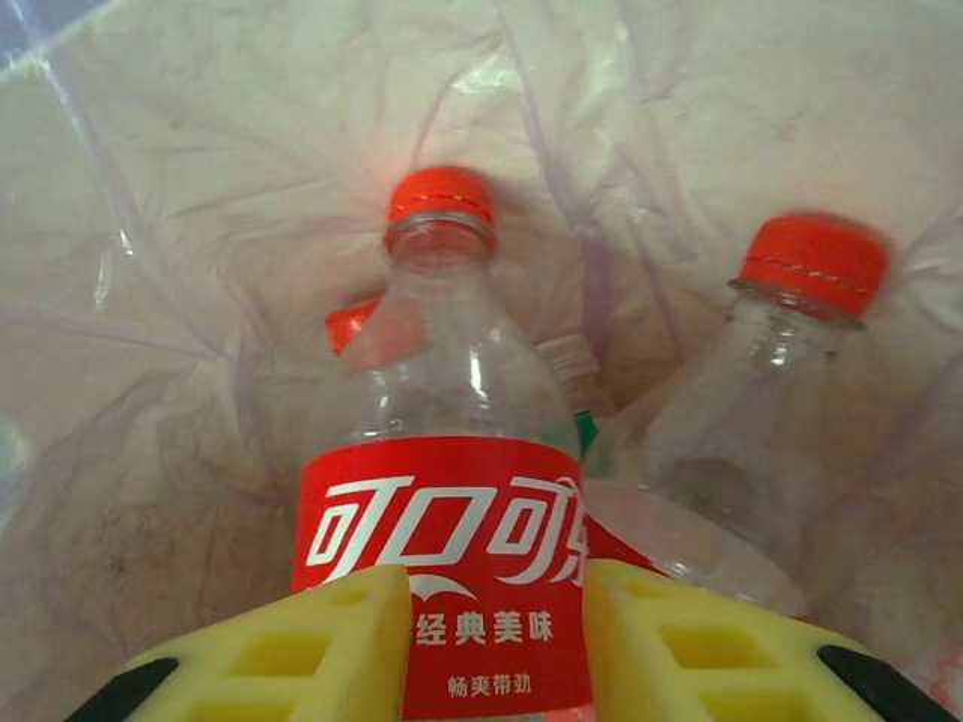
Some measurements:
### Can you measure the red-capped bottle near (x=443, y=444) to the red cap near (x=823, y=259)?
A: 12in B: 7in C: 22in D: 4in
D

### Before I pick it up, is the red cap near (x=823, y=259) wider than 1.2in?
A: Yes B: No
B

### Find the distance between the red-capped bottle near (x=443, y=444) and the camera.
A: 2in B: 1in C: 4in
C

